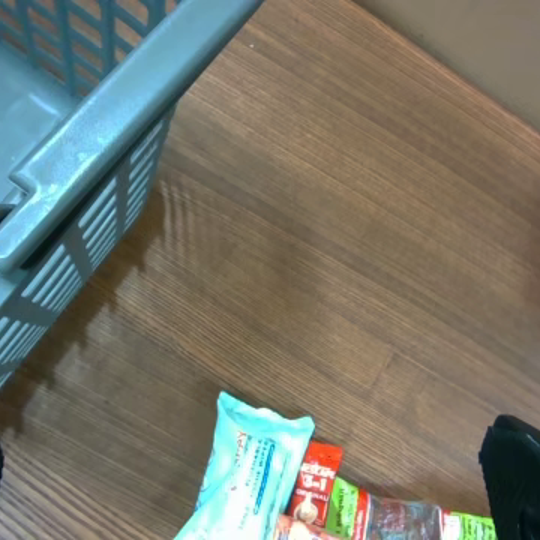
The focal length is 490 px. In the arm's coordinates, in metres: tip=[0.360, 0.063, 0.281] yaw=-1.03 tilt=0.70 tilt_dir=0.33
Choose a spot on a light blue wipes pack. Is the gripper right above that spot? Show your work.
Light blue wipes pack: at (261, 441)
Where the gripper would land: (173, 398)
Gap right in the image ≈ 0.067 m
Gap up in the image ≈ -0.031 m
Image right, in the arm's axes = (cos(yaw), sin(yaw)) = (cos(-1.03), sin(-1.03)) = (0.515, -0.857)
Image up, in the arm's axes = (-sin(yaw), cos(yaw)) = (0.857, 0.515)
Move = gap right * image right + gap up * image up = 0.067 * (0.515, -0.857) + (-0.031) * (0.857, 0.515) = (0.008, -0.073) m
Goal = tip + move = (0.360, 0.063) + (0.008, -0.073) = (0.368, -0.010) m
Length of the move = sqrt(0.008^2 + (-0.073)^2) = 0.073 m
Lined up (within 0.02 m)? 0.073 >= 0.02, so no
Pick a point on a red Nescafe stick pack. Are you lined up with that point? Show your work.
Red Nescafe stick pack: at (324, 455)
Where the gripper would land: (173, 398)
Gap right in the image ≈ 0.120 m
Gap up in the image ≈ -0.043 m
Image right, in the arm's axes = (cos(yaw), sin(yaw)) = (cos(-1.03), sin(-1.03)) = (0.515, -0.857)
Image up, in the arm's axes = (-sin(yaw), cos(yaw)) = (0.857, 0.515)
Move = gap right * image right + gap up * image up = 0.120 * (0.515, -0.857) + (-0.043) * (0.857, 0.515) = (0.025, -0.125) m
Goal = tip + move = (0.360, 0.063) + (0.025, -0.125) = (0.385, -0.062) m
Length of the move = sqrt(0.025^2 + (-0.125)^2) = 0.127 m
Lined up (within 0.02 m)? 0.127 >= 0.02, so no
